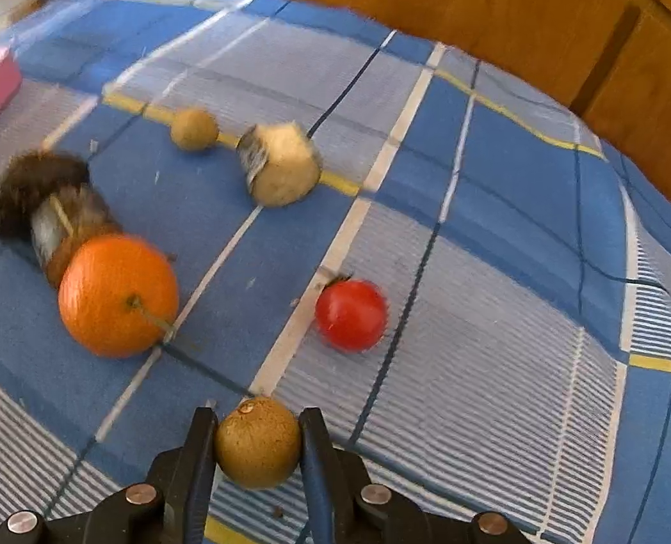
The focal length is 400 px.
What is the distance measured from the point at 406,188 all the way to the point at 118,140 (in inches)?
6.02

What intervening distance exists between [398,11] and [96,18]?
27.9 cm

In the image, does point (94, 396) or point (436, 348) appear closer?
point (94, 396)

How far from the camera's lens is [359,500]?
0.243 feet

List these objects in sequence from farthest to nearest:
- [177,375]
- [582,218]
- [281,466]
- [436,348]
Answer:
1. [582,218]
2. [436,348]
3. [177,375]
4. [281,466]

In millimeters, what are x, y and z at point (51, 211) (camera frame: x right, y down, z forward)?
(-100, -25, 114)

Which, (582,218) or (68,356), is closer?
(68,356)

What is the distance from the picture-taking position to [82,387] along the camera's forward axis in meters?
0.115

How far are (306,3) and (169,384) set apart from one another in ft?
1.130

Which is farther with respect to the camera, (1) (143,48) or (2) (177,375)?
(1) (143,48)

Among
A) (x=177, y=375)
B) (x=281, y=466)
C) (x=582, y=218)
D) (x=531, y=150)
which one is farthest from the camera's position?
(x=531, y=150)

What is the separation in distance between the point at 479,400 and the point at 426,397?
1.01 inches

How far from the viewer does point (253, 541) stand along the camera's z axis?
0.338ft

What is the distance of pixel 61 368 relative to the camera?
0.381 feet

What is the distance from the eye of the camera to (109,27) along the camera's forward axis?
0.246 meters

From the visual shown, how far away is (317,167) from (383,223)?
40 mm

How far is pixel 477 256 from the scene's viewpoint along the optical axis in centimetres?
18.6

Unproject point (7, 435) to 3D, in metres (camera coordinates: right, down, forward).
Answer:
(-0.117, 0.058, 0.096)

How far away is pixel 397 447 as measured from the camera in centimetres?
13.1

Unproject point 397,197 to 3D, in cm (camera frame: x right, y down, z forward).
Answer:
(3.2, -3.7, 19.3)

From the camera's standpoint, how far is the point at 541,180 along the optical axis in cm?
23.4

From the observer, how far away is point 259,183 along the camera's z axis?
0.159 metres

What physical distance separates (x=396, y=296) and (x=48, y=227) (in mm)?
139
